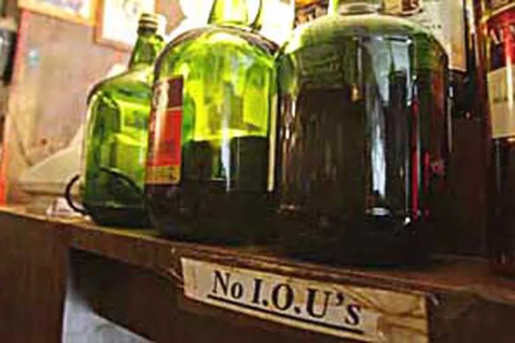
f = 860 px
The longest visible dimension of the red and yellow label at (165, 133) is 4.8 inches.
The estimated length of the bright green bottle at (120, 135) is 12.3 inches.
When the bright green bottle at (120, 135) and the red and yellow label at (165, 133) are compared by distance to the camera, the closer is the red and yellow label.
